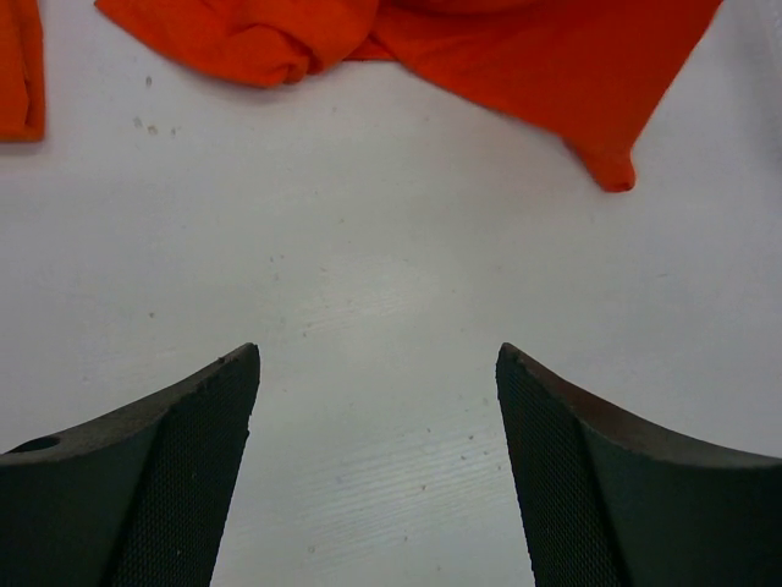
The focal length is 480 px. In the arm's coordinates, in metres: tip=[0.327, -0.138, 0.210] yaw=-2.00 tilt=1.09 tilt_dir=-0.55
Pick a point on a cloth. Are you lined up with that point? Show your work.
Cloth: at (579, 67)
Where the gripper would land if it went straight down: (319, 395)
Offset right in the picture ≈ 0.186 m
Offset up in the picture ≈ 0.252 m
Picture right, in the arm's axes = (cos(yaw), sin(yaw)) = (cos(-2.00), sin(-2.00)) = (-0.416, -0.909)
Picture up, in the arm's axes = (-sin(yaw), cos(yaw)) = (0.909, -0.416)
Move = offset right · picture right + offset up · picture up = 0.186 · (-0.416, -0.909) + 0.252 · (0.909, -0.416) = (0.152, -0.274) m
Target = tip + move = (0.327, -0.138) + (0.152, -0.274) = (0.479, -0.412) m
Length of the move = √(0.152² + (-0.274)²) = 0.313 m
Lined up (within 0.02 m)? 0.313 ≥ 0.02, so no
